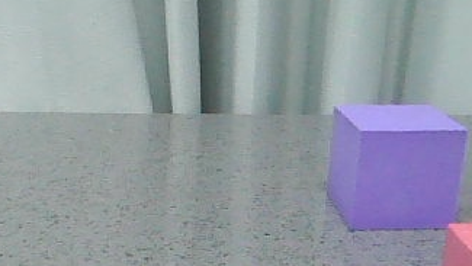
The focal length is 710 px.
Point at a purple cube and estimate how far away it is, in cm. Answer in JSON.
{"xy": [398, 156], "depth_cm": 39.4}
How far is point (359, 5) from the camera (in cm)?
63.7
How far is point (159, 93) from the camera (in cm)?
66.8
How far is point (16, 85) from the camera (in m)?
0.643
